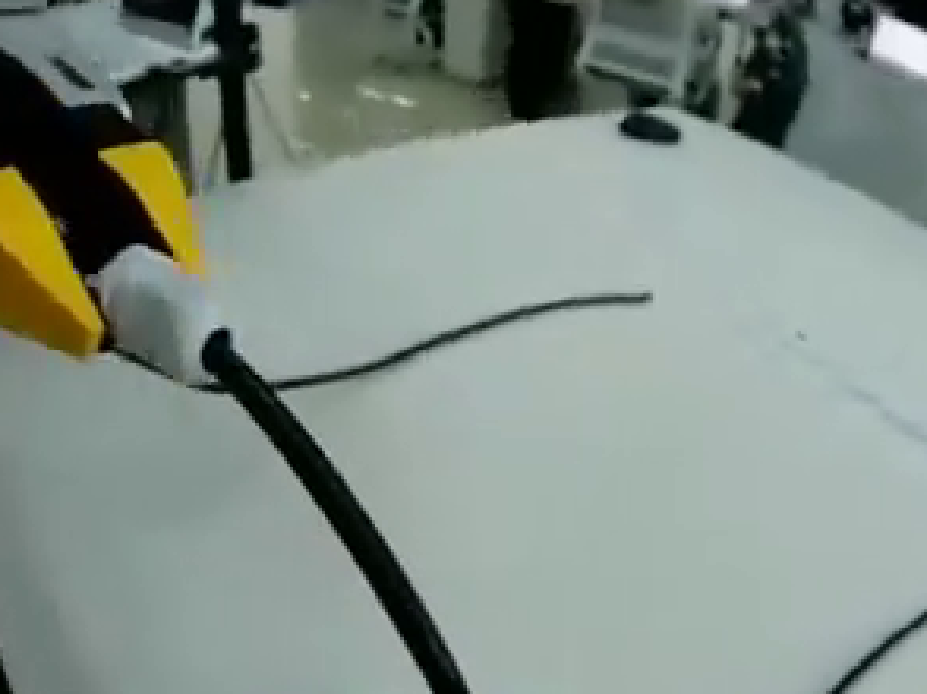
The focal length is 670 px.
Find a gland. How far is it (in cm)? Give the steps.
Position in the image: (162, 307)
Edges: (135, 358), (179, 270)
Span in the image = sqrt((179 - 135)^2 + (358 - 270)^2) = 98 px
Real span: about 1.9 cm
Depth = focal length * real span / span in the image = 670 * 1.9 / 98 = 13.0 cm
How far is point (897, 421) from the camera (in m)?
0.422
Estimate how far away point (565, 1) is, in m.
2.958
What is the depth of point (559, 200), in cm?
67.4
